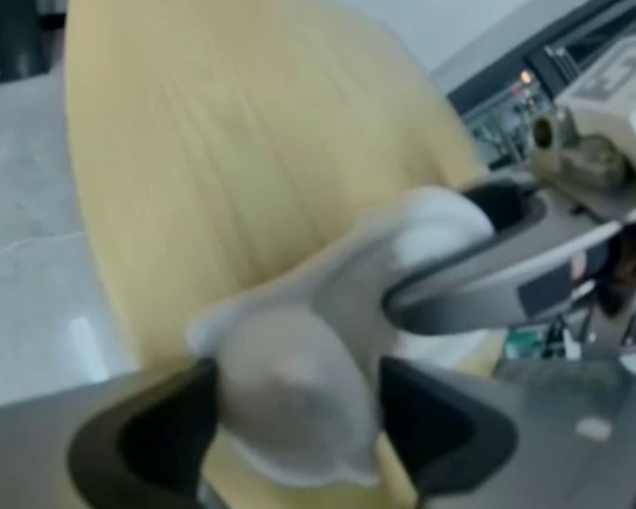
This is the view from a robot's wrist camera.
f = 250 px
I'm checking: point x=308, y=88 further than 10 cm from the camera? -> Yes.
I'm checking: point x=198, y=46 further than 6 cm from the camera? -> Yes.
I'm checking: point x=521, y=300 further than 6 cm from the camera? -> Yes.
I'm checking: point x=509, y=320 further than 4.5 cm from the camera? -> Yes.
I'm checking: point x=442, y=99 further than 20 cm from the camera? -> Yes.
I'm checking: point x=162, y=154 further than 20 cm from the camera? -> No.
